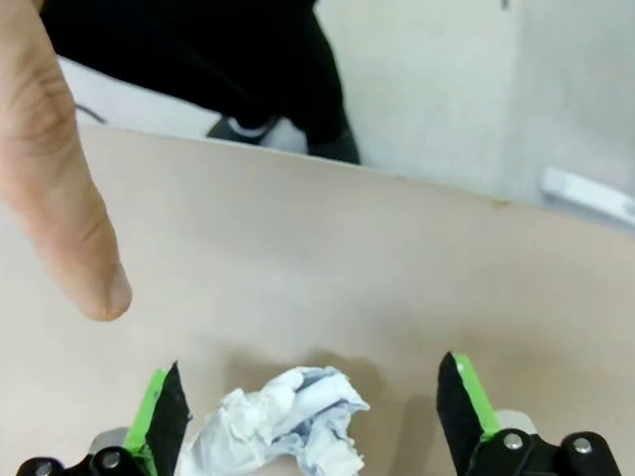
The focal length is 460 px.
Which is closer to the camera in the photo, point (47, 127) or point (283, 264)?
point (47, 127)

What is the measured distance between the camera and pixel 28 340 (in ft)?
0.619

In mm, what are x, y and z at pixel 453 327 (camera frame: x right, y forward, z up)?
(49, 160, -32)

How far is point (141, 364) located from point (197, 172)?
0.268 feet

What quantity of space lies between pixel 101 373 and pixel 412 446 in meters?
0.132

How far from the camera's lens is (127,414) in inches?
7.04

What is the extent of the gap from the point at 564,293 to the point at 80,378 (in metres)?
0.201

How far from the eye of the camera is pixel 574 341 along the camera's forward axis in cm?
15.3

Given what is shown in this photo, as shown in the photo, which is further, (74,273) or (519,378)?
(519,378)

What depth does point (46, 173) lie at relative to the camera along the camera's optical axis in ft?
0.242

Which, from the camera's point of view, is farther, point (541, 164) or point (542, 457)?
point (541, 164)

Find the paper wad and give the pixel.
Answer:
(276, 438)

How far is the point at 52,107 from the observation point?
70 millimetres

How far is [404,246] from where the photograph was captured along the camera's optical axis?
16.5 centimetres

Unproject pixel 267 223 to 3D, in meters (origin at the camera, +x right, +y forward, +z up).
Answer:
(-0.018, 0.173, 0.005)

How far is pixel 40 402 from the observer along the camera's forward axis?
187mm

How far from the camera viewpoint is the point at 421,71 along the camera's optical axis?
3.472ft

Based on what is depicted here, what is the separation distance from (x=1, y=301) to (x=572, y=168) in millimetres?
1123
